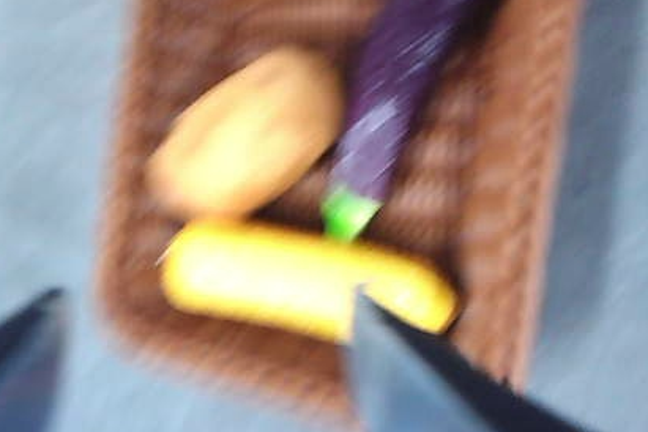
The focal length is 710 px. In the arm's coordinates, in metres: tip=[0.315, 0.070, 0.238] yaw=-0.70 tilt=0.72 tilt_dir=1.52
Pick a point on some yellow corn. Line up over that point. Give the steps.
Yellow corn: at (303, 279)
Where the gripper would land: (427, 301)
Offset right in the image ~ -0.050 m
Offset up in the image ~ 0.009 m
Image right, in the arm's axes = (cos(yaw), sin(yaw)) = (cos(-0.70), sin(-0.70)) = (0.765, -0.644)
Image up, in the arm's axes = (-sin(yaw), cos(yaw)) = (0.644, 0.765)
Move = offset right * image right + offset up * image up = -0.050 * (0.765, -0.644) + 0.009 * (0.644, 0.765) = (-0.032, 0.039) m
New position = tip + move = (0.315, 0.070) + (-0.032, 0.039) = (0.283, 0.109) m
Distance to move = sqrt((-0.032)**2 + 0.039**2) = 0.050 m
Lined up to begin with (within 0.02 m)? 0.050 >= 0.02, so no
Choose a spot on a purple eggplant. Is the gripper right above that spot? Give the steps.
Purple eggplant: at (423, 43)
Where the gripper would land: (427, 301)
Offset right in the image ~ 0.006 m
Offset up in the image ~ 0.108 m
Image right, in the arm's axes = (cos(yaw), sin(yaw)) = (cos(-0.70), sin(-0.70)) = (0.765, -0.644)
Image up, in the arm's axes = (-sin(yaw), cos(yaw)) = (0.644, 0.765)
Move = offset right * image right + offset up * image up = 0.006 * (0.765, -0.644) + 0.108 * (0.644, 0.765) = (0.074, 0.079) m
New position = tip + move = (0.315, 0.070) + (0.074, 0.079) = (0.389, 0.149) m
Distance to move = sqrt(0.074**2 + 0.079**2) = 0.108 m
Lined up (within 0.02 m)? 0.108 >= 0.02, so no
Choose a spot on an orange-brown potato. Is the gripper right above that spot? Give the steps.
Orange-brown potato: at (248, 131)
Where the gripper would land: (427, 301)
Offset right in the image ~ -0.064 m
Offset up in the image ~ 0.071 m
Image right, in the arm's axes = (cos(yaw), sin(yaw)) = (cos(-0.70), sin(-0.70)) = (0.765, -0.644)
Image up, in the arm's axes = (-sin(yaw), cos(yaw)) = (0.644, 0.765)
Move = offset right * image right + offset up * image up = -0.064 * (0.765, -0.644) + 0.071 * (0.644, 0.765) = (-0.003, 0.096) m
New position = tip + move = (0.315, 0.070) + (-0.003, 0.096) = (0.312, 0.166) m
Distance to move = sqrt((-0.003)**2 + 0.096**2) = 0.096 m
Lined up (within 0.02 m)? 0.096 >= 0.02, so no
